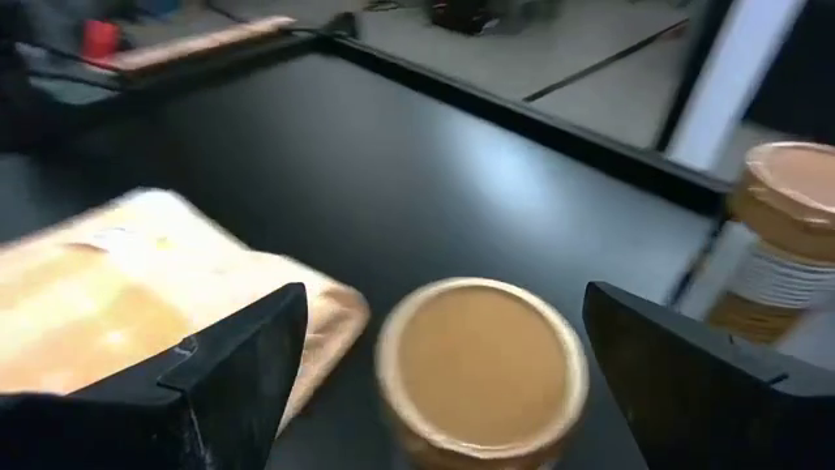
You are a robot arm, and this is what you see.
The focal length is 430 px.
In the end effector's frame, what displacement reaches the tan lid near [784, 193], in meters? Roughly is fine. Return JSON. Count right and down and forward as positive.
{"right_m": 0.15, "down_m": -0.01, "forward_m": 0.08}
